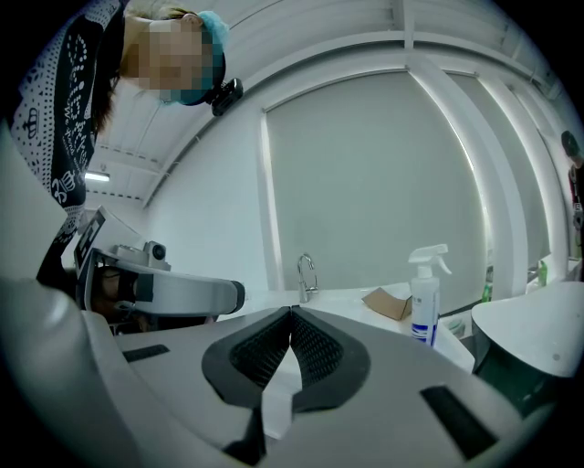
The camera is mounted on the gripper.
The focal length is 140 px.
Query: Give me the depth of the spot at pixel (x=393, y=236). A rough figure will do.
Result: approximately 72 cm
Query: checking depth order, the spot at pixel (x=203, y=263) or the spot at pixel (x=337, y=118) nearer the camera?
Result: the spot at pixel (x=337, y=118)
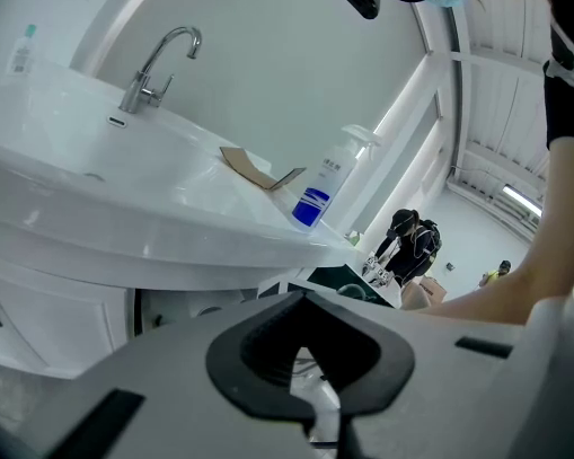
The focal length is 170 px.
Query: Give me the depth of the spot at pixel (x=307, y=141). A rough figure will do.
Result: approximately 93 cm
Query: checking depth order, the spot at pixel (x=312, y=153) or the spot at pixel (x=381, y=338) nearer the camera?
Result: the spot at pixel (x=381, y=338)
